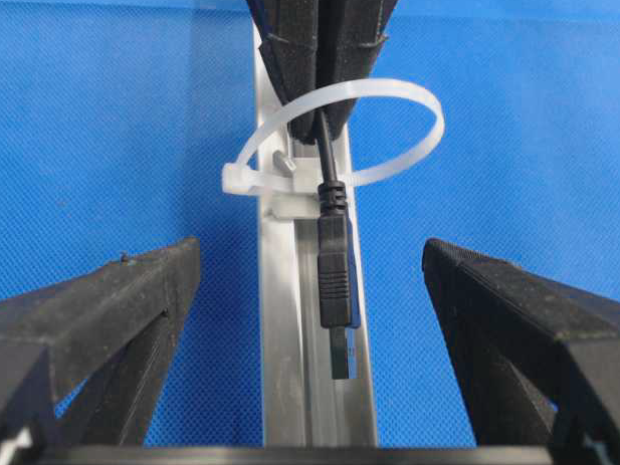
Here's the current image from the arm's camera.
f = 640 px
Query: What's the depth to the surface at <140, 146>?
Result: The camera is 22.4 cm from the surface at <140, 146>.
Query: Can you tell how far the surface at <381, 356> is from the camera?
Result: That's 19.9 cm.
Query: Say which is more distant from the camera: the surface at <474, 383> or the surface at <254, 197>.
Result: The surface at <254, 197>, it's more distant.
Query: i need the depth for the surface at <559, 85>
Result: Its depth is about 25.4 cm.
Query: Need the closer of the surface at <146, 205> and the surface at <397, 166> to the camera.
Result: Pretty sure it's the surface at <397, 166>.
